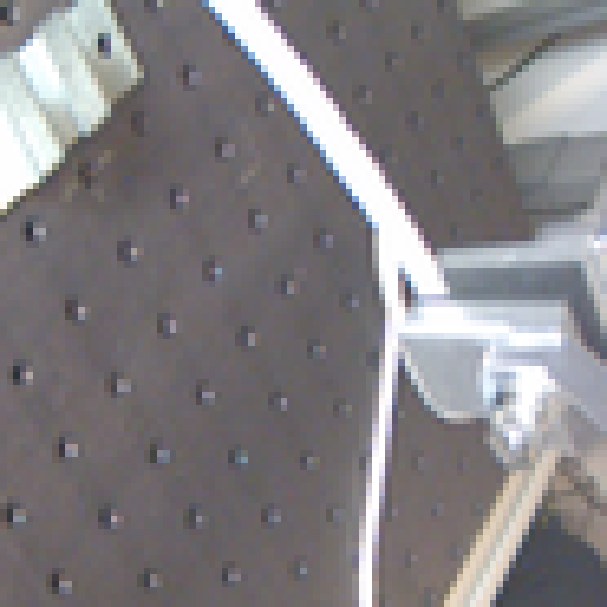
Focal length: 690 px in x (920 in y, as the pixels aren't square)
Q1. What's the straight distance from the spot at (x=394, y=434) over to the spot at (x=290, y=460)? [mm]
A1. ~62 mm

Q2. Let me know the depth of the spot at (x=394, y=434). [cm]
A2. ~31.9 cm

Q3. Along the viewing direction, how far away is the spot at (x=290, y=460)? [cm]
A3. ~28.1 cm

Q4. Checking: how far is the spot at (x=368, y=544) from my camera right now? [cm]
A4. ~30.3 cm

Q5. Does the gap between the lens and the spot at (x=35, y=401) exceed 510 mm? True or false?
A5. False

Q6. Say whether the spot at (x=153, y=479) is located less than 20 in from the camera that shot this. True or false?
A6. True

